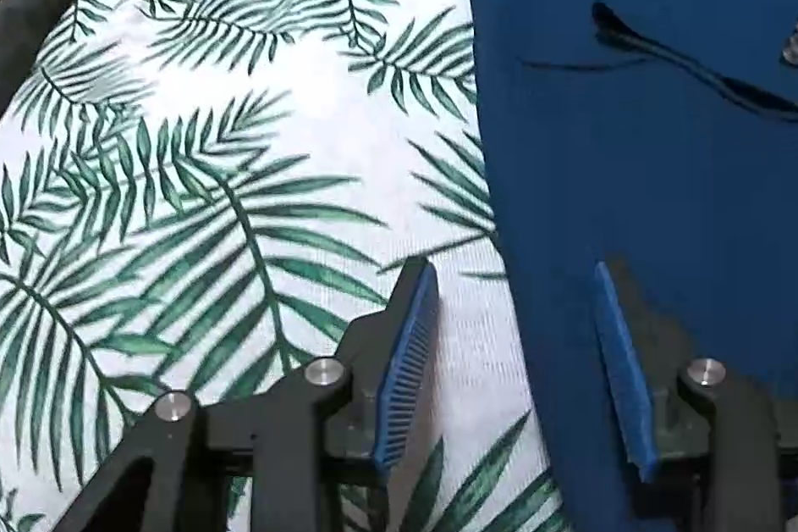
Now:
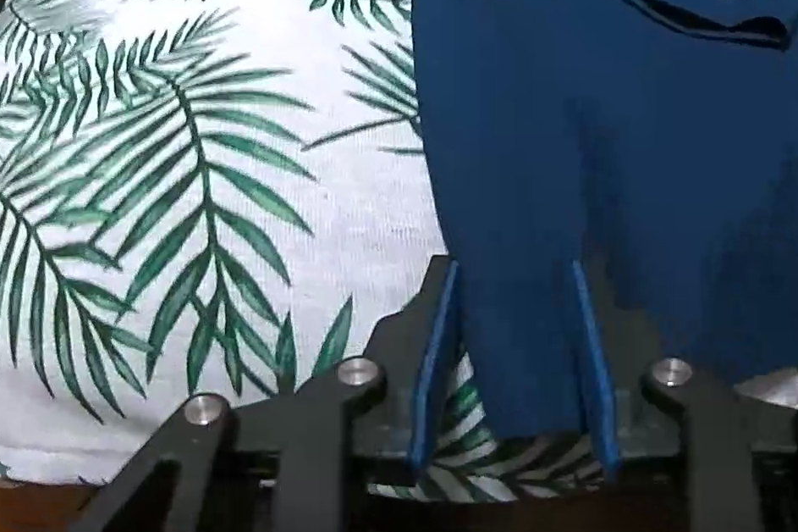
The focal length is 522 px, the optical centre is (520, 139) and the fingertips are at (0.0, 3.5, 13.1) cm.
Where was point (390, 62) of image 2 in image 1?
[459, 158]
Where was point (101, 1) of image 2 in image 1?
[138, 66]
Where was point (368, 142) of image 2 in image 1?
[449, 266]
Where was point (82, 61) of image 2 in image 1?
[122, 144]
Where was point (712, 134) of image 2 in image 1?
out of view
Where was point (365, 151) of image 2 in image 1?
[447, 276]
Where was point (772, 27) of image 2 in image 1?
out of view
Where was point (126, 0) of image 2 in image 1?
[166, 66]
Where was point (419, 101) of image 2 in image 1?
[494, 209]
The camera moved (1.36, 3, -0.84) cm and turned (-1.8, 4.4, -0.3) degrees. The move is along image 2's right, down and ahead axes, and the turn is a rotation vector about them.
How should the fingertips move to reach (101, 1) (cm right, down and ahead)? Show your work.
In image 1: (138, 66)
Lens distortion: too large to triangulate
Depth by eye ≈ 20.7 cm
Right of the camera ≈ -22.7 cm
Down from the camera ≈ -7.5 cm
Offset = (right, down, depth) − fingertips = (-22.7, -7.5, 20.7) − (0.0, 3.5, 13.1) = (-22.7, -11.0, 7.6) cm
Between the fingers? no
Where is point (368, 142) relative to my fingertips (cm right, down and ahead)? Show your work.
In image 1: (449, 266)
Lens distortion: small
Without the rotation = (449, 266) rotated by (1.8, -4.4, 0.3) degrees = (408, 250)
Disparity in y = 250 − 142 = 108 px
Pixels from centre = 250 − 139 = 111 px
Depth = (focal length × move down − pixels from centre × move ahead) ÷ disparity = (522 × 3 − 111 × (-0.84)) ÷ 108 = (1566 − (-93.24)) ÷ 108 = 1659.24 ÷ 108 = 15.4 cm
Right of the camera = (x − centre x) × depth ÷ focal length = (368 − 520) × 15.4 ÷ 522 = -4.5 cm
Down from the camera = (y − centre y) × depth ÷ focal length = (142 − 139) × 15.4 ÷ 522 = 0.1 cm
Offset = (right, down, depth) − fingertips = (-4.5, 0.1, 15.4) − (0.0, 3.5, 13.1) = (-4.5, -3.4, 2.3) cm
Between the fingers? no
